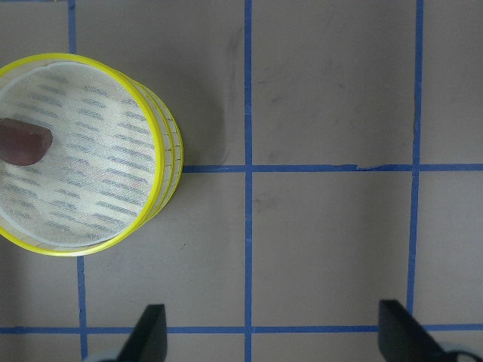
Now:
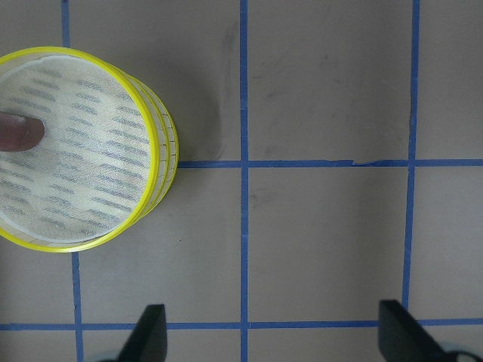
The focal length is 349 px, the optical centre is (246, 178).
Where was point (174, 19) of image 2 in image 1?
[179, 25]
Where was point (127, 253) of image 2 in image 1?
[131, 257]
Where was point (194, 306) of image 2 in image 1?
[198, 310]
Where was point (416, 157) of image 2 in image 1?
[421, 162]
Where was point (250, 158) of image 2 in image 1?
[254, 163]
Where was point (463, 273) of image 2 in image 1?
[468, 278]
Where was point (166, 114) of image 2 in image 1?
[171, 119]
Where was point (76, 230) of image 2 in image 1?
[82, 234]
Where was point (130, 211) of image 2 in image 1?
[135, 215]
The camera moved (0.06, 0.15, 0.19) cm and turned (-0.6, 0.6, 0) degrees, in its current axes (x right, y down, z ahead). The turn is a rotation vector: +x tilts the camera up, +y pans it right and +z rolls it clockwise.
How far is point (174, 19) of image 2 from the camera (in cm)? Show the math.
In image 1: (179, 25)
Lens distortion: small
Corrected for the turn = (179, 25) rotated by (0.6, -0.6, 0) degrees = (175, 20)
Disparity in x = 175 - 174 = 1 px, too small to triangulate
Depth by eye: about 46.7 cm
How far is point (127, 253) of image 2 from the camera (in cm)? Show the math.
In image 1: (131, 257)
Lens distortion: small
Corrected for the turn = (131, 257) rotated by (0.6, -0.6, 0) degrees = (127, 253)
Disparity in x = 127 - 127 = 0 px, too small to triangulate
Depth by eye: about 50.1 cm
